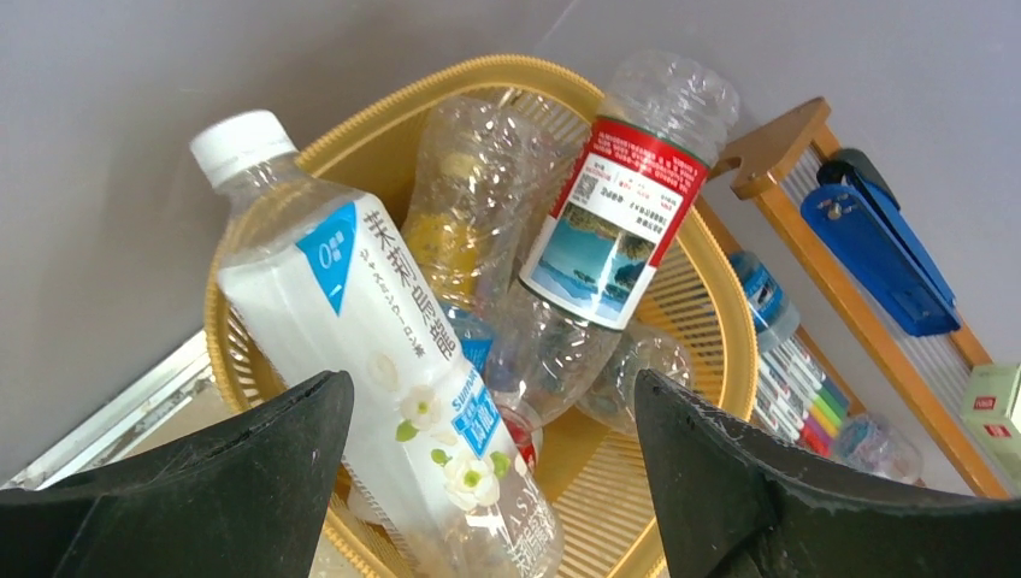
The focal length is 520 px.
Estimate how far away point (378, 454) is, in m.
0.182
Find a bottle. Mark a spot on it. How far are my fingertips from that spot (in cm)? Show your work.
Where the fingertips would meet: pixel (492, 378), depth ≈ 14.8 cm
Bottle: pixel (668, 108), depth ≈ 22.7 cm
Ahead = object depth - fingertip depth = 22.7 - 14.8 = 7.9 cm
Right of the fingertips ≈ 7.4 cm
Down from the fingertips ≈ -10.5 cm
Straight-line distance = sqrt(ahead^2 + right^2 + down^2) = sqrt(7.9^2 + 7.4^2 + (-10.5)^2) = 15.1 cm
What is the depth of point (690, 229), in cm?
30.5
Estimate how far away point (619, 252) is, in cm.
23.7
